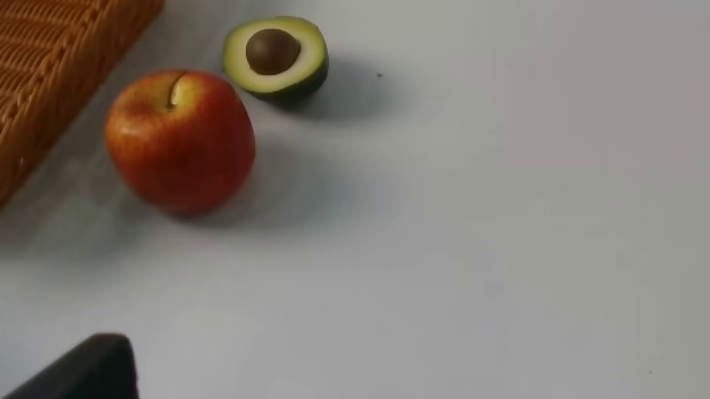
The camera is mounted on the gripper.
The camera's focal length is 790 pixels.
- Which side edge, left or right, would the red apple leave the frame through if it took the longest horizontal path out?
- right
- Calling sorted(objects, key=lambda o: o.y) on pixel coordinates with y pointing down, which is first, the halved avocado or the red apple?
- the halved avocado
